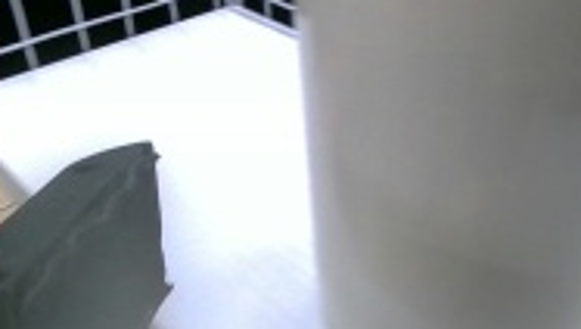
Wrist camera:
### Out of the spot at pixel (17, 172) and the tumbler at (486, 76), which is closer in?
the tumbler at (486, 76)

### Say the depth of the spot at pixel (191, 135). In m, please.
It's about 0.266 meters away.

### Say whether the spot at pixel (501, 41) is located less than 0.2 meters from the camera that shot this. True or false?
true

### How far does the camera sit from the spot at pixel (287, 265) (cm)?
About 20.1 centimeters from the camera.

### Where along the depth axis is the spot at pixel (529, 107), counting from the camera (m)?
0.114 meters or so.

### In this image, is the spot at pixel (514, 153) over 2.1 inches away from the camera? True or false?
true

